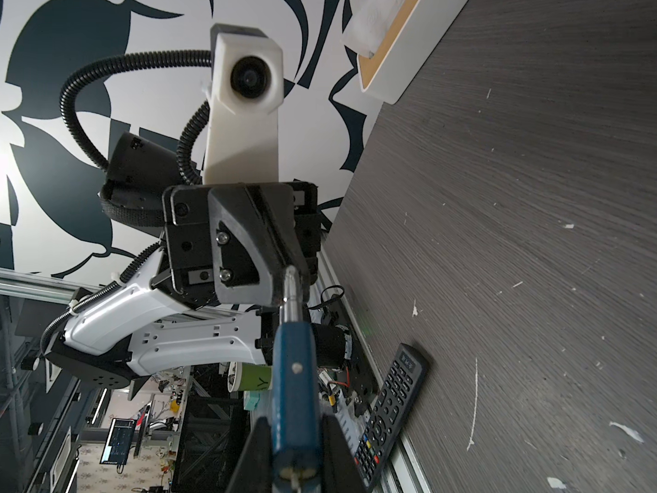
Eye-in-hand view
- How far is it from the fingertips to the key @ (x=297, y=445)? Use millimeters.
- 23 millimeters
